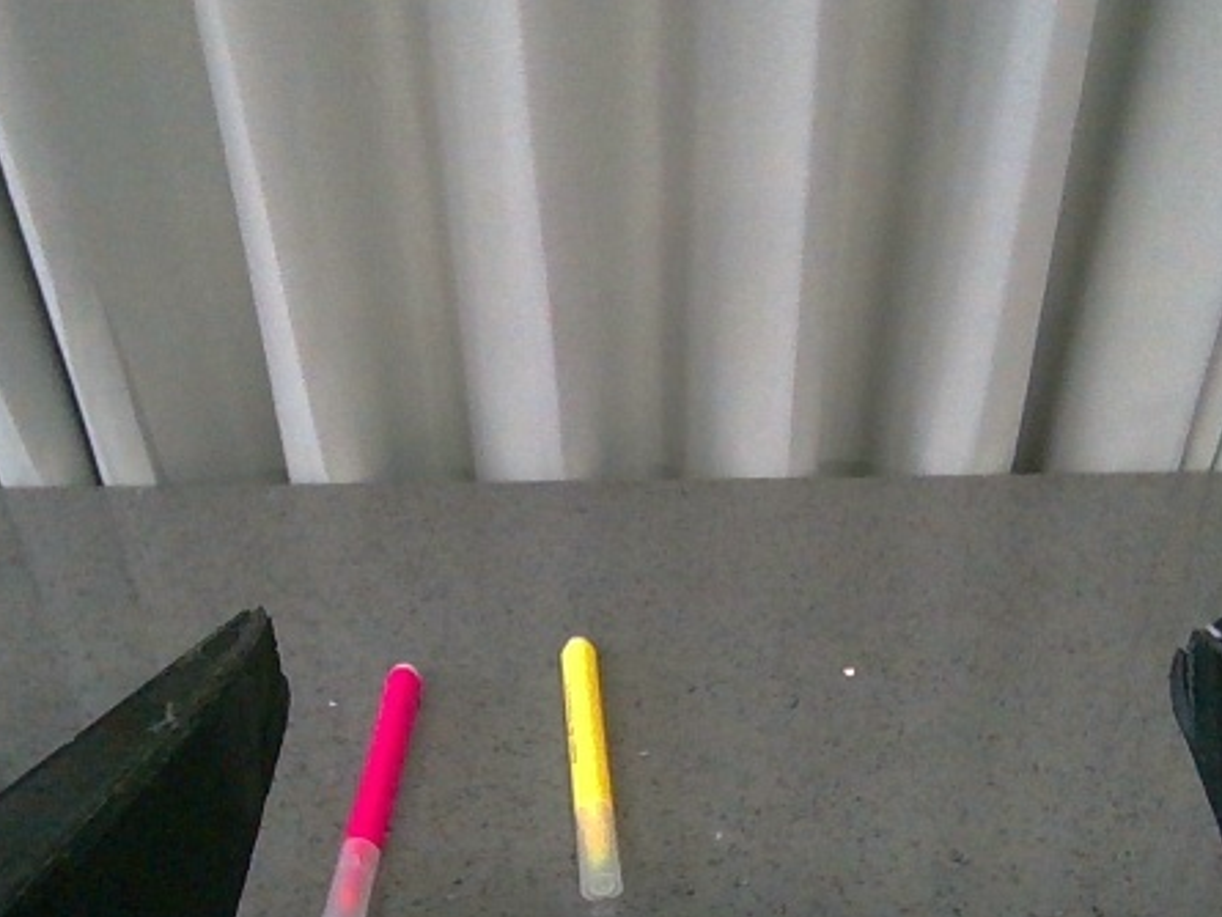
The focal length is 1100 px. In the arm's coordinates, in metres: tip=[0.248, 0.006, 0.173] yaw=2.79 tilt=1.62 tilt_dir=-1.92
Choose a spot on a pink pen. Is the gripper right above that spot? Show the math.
Pink pen: pixel (372, 797)
Going straight down, the gripper lands: below the picture
Offset right in the picture ≈ -0.118 m
Offset up in the picture ≈ 0.239 m
Picture right, in the arm's axes = (cos(yaw), sin(yaw)) = (cos(2.79), sin(2.79)) = (-0.939, 0.344)
Picture up, in the arm's axes = (-sin(yaw), cos(yaw)) = (-0.344, -0.939)
Move = offset right · picture right + offset up · picture up = -0.118 · (-0.939, 0.344) + 0.239 · (-0.344, -0.939) = (0.029, -0.265) m
Goal = tip + move = (0.248, 0.006) + (0.029, -0.265) = (0.277, -0.259) m
Length of the move = √(0.029² + (-0.265)²) = 0.267 m
Lined up (within 0.02 m)? 0.267 ≥ 0.02, so no
